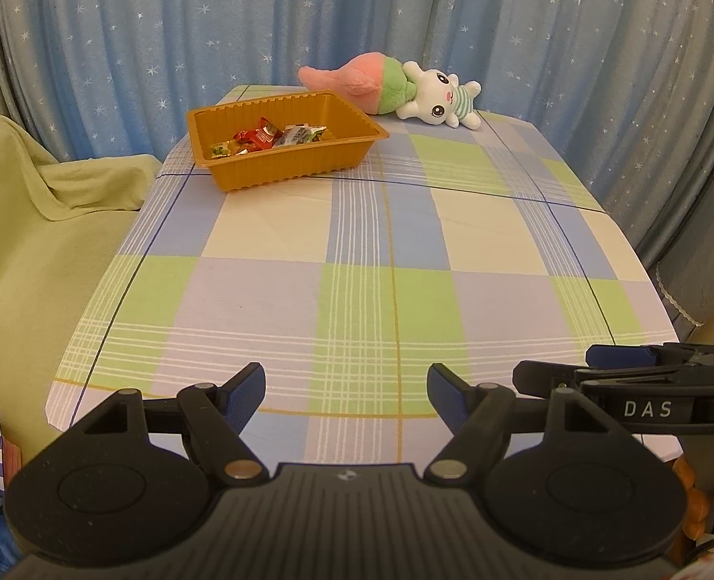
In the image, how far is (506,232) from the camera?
1.539 feet

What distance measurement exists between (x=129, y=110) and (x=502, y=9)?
44.69 inches

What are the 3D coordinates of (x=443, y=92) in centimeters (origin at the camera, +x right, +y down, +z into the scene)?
(17.9, -40.1, 61.8)

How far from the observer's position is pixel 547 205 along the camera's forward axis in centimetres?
53.4

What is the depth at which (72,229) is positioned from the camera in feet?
2.763

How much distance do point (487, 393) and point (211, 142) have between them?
0.594 metres

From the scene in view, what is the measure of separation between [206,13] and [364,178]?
677 millimetres

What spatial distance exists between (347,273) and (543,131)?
3.151 feet

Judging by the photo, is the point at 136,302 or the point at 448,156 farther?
the point at 448,156

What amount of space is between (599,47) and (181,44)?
121.0 centimetres

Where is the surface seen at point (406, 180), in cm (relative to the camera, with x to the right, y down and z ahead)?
(7.6, -16.8, 52.0)

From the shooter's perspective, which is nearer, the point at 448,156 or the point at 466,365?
the point at 466,365

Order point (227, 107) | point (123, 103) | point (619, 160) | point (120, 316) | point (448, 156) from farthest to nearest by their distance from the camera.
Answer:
point (619, 160)
point (123, 103)
point (448, 156)
point (227, 107)
point (120, 316)

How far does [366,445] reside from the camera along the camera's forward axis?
0.885 ft

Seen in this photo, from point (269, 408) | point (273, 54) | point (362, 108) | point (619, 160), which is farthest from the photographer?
point (619, 160)

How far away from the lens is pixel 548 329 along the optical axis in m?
0.366

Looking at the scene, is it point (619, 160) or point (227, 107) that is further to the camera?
point (619, 160)

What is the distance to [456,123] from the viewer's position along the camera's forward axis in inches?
26.60

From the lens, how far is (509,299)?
39.0 cm

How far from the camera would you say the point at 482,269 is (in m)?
0.416

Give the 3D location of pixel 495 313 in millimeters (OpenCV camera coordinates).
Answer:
(156, 27, 374)

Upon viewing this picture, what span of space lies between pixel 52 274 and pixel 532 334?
3.748 feet

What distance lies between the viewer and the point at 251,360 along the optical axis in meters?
0.308
